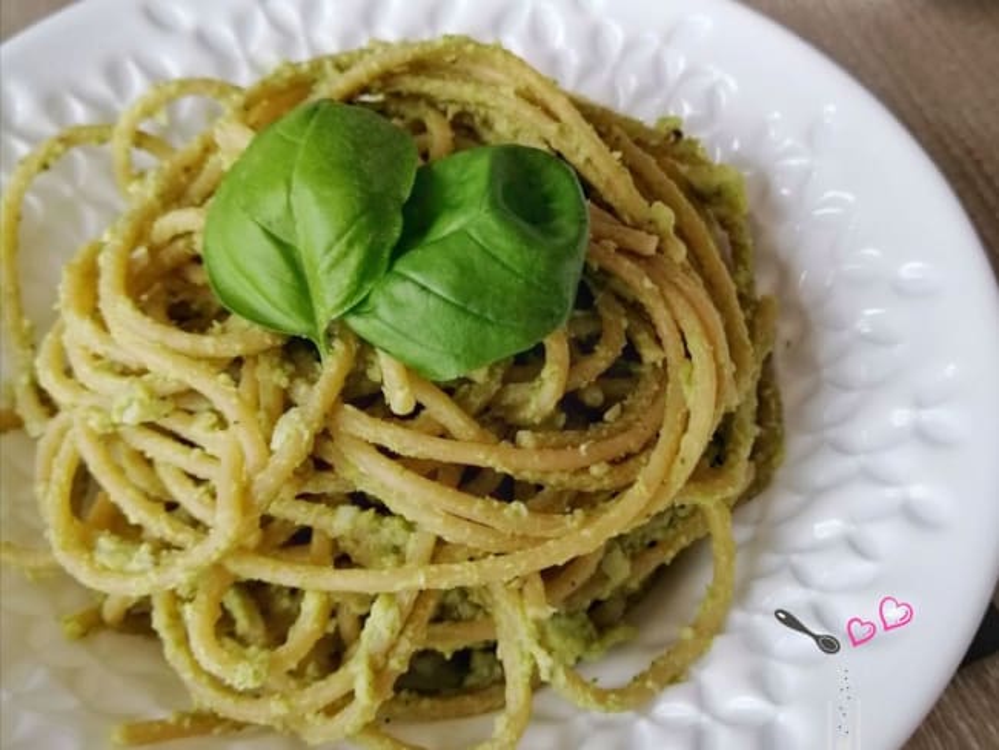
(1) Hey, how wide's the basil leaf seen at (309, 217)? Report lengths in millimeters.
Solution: Around 24 millimetres.
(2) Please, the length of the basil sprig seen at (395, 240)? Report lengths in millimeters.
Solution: Around 48 millimetres.
